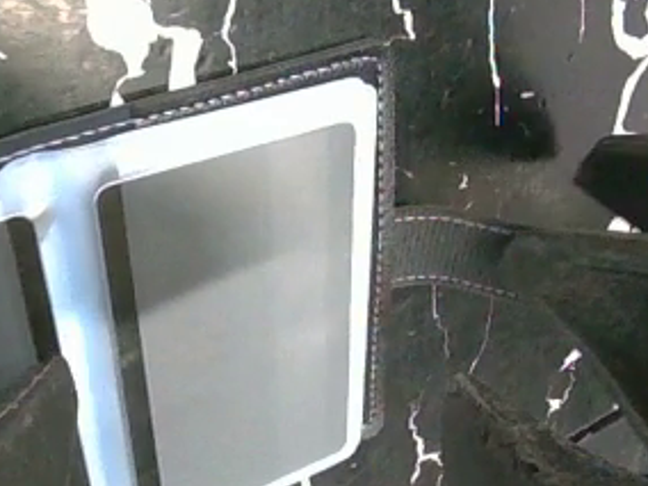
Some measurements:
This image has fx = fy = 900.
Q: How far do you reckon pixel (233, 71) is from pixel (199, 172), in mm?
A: roughly 21 mm
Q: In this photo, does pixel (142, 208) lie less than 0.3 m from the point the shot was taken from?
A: yes
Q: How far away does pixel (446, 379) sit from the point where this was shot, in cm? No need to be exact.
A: roughly 25 cm
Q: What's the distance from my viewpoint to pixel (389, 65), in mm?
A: roughly 188 mm
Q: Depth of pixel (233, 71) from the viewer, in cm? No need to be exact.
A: roughly 17 cm
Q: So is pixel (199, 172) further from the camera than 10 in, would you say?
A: no
